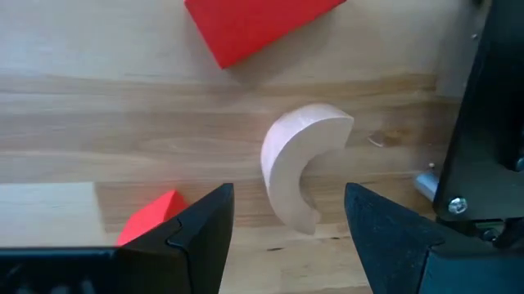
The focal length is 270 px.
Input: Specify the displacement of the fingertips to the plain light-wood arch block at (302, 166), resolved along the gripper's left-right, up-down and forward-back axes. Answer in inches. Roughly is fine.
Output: 0 inches right, then 0 inches up, then 1 inch forward
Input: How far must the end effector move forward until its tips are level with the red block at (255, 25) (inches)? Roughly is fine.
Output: approximately 1 inch
